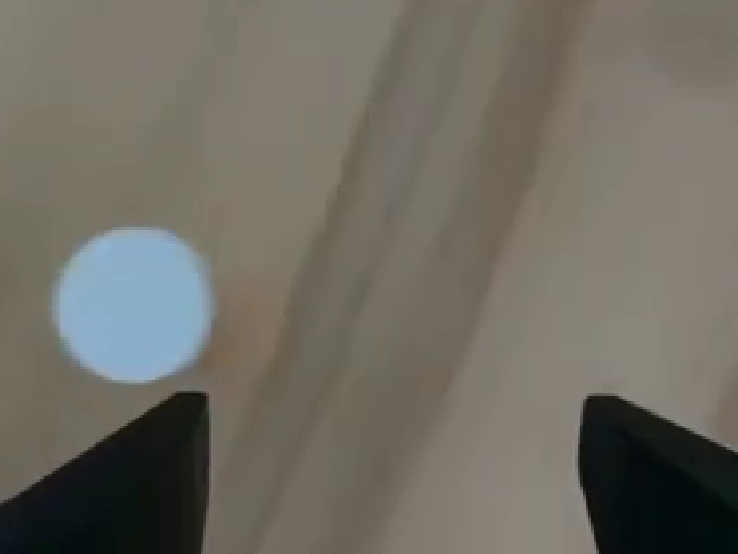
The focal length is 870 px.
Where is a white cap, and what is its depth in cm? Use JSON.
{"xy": [132, 298], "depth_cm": 24.9}
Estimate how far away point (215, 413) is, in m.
0.315
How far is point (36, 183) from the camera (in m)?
0.315
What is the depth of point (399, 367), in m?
0.362
